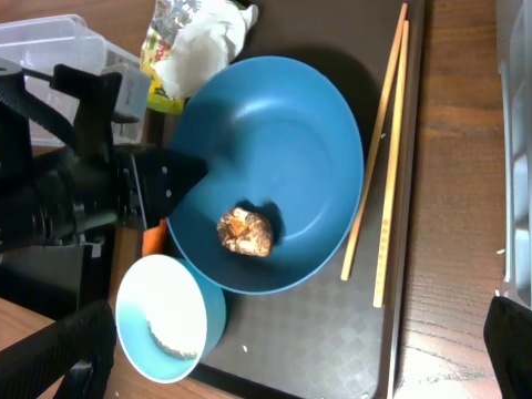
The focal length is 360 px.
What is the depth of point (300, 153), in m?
0.338
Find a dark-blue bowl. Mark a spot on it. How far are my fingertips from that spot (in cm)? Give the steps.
Where the fingertips would meet: at (301, 329), depth ≈ 9.5 cm
Dark-blue bowl: at (267, 125), depth ≈ 35.3 cm
Ahead = object depth − fingertip depth = 35.3 − 9.5 = 25.8 cm
Right of the fingertips ≈ -3.4 cm
Down from the fingertips ≈ -10.5 cm
Total distance = √(ahead² + right² + down²) = √(25.8² + (-3.4)² + (-10.5)²) = 28.1 cm
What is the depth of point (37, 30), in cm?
40.0
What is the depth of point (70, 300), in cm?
47.4
